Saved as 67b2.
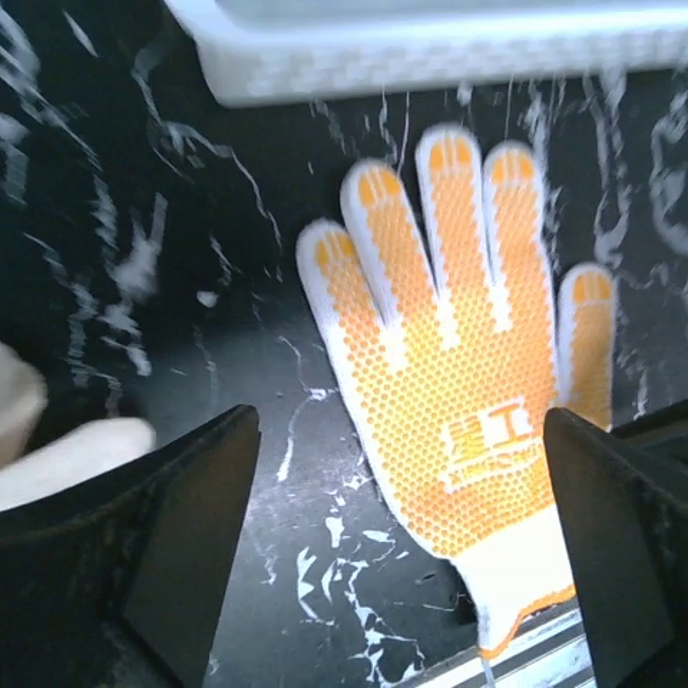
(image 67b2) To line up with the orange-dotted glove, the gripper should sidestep right.
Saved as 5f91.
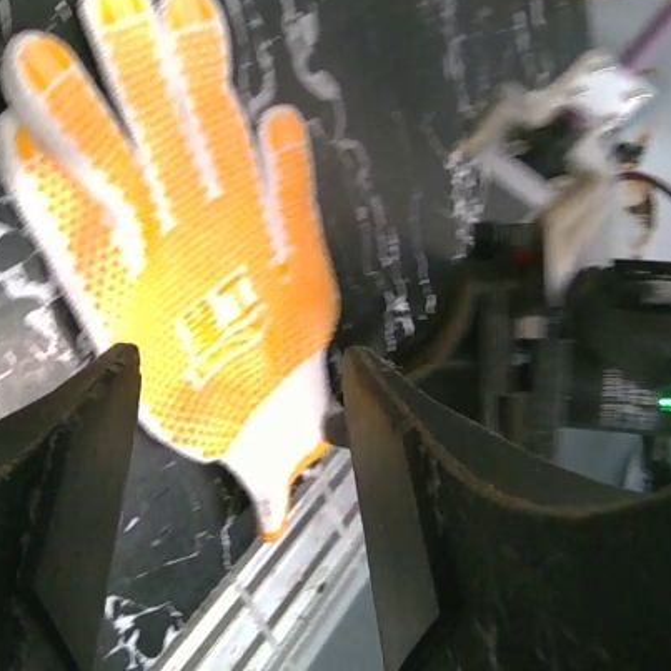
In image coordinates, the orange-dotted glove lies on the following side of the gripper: left.
